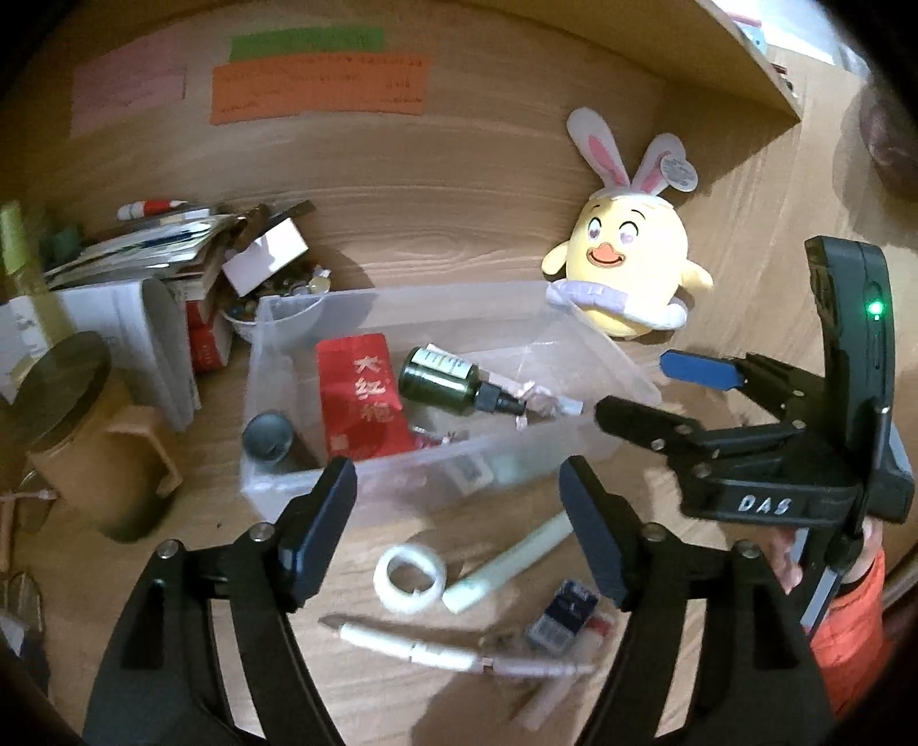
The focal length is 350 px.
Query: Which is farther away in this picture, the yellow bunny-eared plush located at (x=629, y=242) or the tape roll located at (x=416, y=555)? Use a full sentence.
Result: Of the yellow bunny-eared plush located at (x=629, y=242) and the tape roll located at (x=416, y=555), the one sitting further away is the yellow bunny-eared plush.
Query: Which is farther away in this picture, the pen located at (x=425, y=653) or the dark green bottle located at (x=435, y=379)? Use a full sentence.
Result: Of the pen located at (x=425, y=653) and the dark green bottle located at (x=435, y=379), the one sitting further away is the dark green bottle.
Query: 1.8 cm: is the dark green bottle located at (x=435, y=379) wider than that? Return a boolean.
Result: True
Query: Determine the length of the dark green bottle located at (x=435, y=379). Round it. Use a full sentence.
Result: The object referred to as the dark green bottle located at (x=435, y=379) is roughly 10 cm long.
